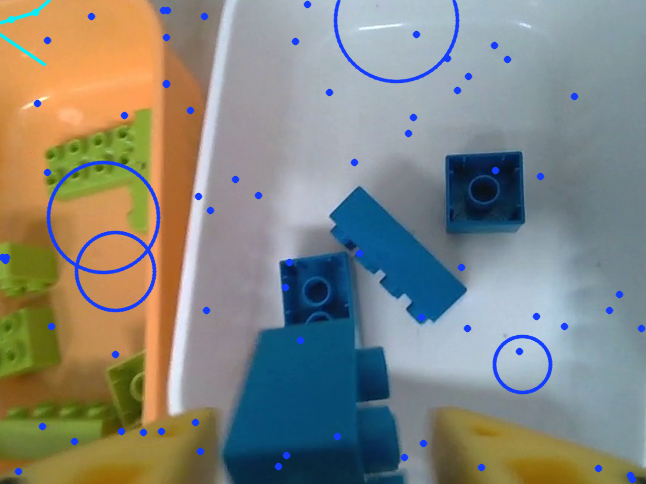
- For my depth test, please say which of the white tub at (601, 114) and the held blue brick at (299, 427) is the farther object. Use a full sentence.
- As for the white tub at (601, 114) and the held blue brick at (299, 427), the farther away is the white tub.
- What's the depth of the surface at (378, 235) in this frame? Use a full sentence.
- In this image, the depth of the surface at (378, 235) is roughly 19.3 centimeters.
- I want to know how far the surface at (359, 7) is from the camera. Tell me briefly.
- The surface at (359, 7) is at a depth of 21.6 centimeters.
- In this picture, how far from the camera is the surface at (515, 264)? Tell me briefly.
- The surface at (515, 264) sits 20.7 centimeters from the camera.
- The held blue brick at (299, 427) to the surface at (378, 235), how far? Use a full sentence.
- A straight line from the held blue brick at (299, 427) to the surface at (378, 235) would be 12.2 centimeters long.
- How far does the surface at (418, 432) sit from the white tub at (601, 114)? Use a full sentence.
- The distance separating the white tub at (601, 114) and the surface at (418, 432) is roughly 15.5 centimeters.
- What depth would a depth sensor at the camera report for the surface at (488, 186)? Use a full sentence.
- Along the camera's viewing axis, the surface at (488, 186) is 19.8 centimeters out.
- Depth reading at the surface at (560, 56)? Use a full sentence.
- As far as I can tell, the surface at (560, 56) is 20.3 centimeters from the camera.
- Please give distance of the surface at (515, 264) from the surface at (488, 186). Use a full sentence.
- The 3D distance between the surface at (515, 264) and the surface at (488, 186) comes to 3.9 centimeters.
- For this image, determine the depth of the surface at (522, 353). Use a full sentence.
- From the viewpoint of this photo, the surface at (522, 353) is 19.9 centimeters away.
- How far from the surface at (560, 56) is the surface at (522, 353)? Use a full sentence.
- The distance separating the surface at (522, 353) and the surface at (560, 56) is roughly 13.2 centimeters.
